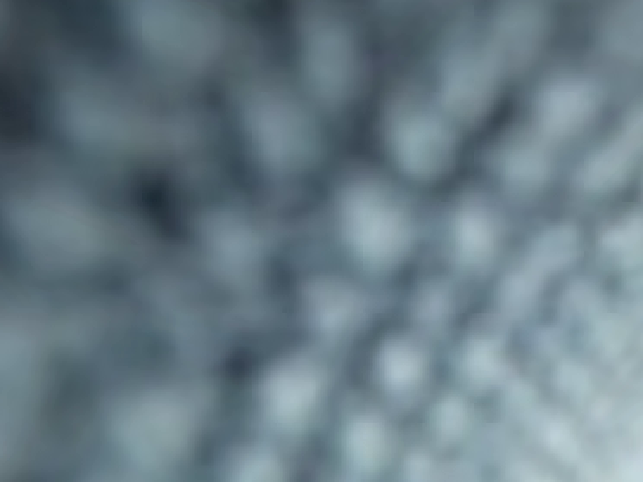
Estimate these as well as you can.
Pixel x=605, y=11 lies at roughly 2.2 in from the camera.
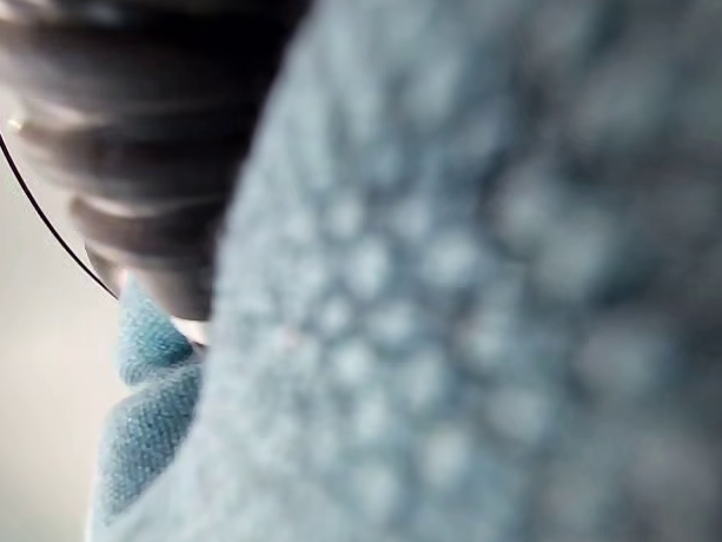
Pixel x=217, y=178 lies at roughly 2.4 in from the camera.
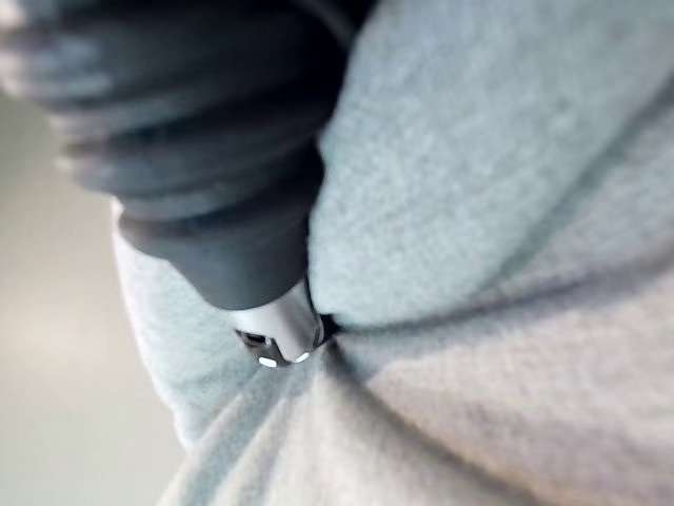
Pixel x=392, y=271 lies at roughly 2.6 in from the camera.
